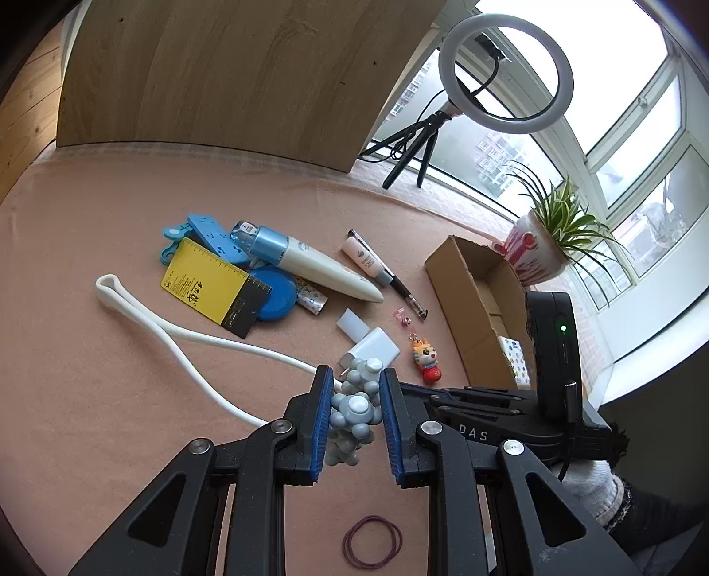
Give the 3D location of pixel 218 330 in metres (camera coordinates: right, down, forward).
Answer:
(-0.113, 0.023, 0.202)

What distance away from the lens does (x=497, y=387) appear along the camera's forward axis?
27.1cm

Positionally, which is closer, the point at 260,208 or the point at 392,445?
the point at 392,445

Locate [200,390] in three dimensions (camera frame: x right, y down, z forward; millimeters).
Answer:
(-114, 65, 170)

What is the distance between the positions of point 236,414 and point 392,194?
46.2 cm

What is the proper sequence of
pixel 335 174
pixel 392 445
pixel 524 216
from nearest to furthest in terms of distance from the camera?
1. pixel 392 445
2. pixel 335 174
3. pixel 524 216

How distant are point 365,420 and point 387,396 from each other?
1.6 cm

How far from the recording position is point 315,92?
1.050 ft

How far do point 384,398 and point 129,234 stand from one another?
27.5 centimetres

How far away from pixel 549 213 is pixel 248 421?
0.635 meters

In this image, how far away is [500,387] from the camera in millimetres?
269

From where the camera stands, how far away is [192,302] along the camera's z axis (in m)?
0.199

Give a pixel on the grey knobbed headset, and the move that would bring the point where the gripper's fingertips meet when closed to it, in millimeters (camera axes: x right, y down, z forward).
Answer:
(354, 408), offset (0, 8, -27)

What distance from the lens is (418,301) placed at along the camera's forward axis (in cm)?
34.6

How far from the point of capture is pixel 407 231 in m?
0.432

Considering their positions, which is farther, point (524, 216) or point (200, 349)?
point (524, 216)

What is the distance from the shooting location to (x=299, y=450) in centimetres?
7.0

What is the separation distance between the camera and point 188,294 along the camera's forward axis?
19.9 cm
